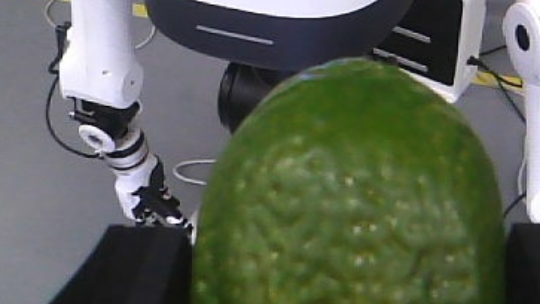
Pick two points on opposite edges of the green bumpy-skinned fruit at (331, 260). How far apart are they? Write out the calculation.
Real size ≈ 4.4 cm
Opposite edges: (194, 260), (502, 260)
Size in pixels = 502 − 194 = 308 px
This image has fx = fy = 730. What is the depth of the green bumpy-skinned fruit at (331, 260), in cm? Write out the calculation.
Depth = focal length × real size / size in pixels = 730 × 4.4 / 308 = 10.4 cm
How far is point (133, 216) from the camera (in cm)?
111.2
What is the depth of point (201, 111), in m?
1.917
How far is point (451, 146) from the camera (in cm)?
10.7
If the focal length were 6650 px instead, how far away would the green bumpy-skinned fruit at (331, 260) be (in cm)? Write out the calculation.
Depth = focal length × real size / size in pixels = 6650 × 4.4 / 308 = 95.0 cm
